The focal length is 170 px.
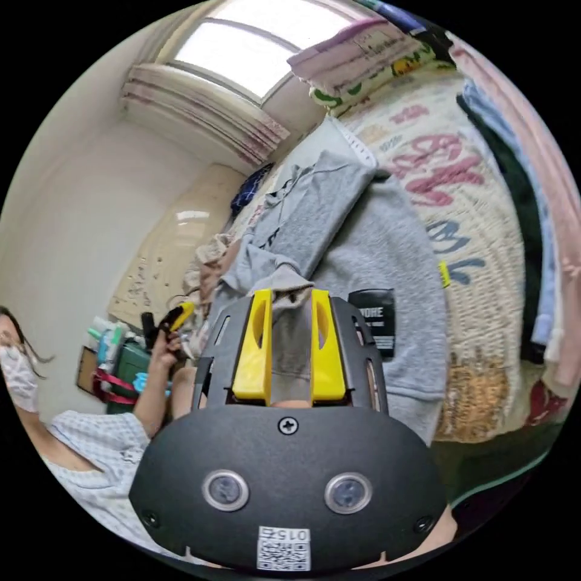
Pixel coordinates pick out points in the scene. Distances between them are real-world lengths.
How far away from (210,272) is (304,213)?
869 mm

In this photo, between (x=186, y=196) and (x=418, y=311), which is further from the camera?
(x=186, y=196)

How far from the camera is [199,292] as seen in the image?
1.10 meters

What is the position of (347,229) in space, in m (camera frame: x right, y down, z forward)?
(0.132, -0.142, 0.350)

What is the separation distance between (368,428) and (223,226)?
2324mm

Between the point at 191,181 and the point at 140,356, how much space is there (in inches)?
90.30

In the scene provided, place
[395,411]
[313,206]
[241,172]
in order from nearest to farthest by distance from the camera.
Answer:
[395,411] < [313,206] < [241,172]

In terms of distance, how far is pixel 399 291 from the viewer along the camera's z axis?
215 mm

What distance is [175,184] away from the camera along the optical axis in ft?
5.74

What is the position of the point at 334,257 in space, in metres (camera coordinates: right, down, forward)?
(0.095, -0.075, 0.338)

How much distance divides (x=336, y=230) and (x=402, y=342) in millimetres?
270

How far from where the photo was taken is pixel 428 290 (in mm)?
181

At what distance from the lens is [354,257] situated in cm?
30.4

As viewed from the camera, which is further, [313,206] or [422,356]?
[313,206]

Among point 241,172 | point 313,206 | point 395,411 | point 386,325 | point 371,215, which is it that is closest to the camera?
point 395,411

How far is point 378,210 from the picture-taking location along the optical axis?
300 millimetres

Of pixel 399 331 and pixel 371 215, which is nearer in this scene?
pixel 399 331

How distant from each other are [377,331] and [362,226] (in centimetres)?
22.2

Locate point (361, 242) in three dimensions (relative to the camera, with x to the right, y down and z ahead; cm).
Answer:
(14.3, -9.9, 30.8)

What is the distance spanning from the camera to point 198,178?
6.434ft

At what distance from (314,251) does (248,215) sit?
1.14 m

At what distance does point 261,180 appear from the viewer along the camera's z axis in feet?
6.21

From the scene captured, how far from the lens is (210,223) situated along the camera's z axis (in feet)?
6.28
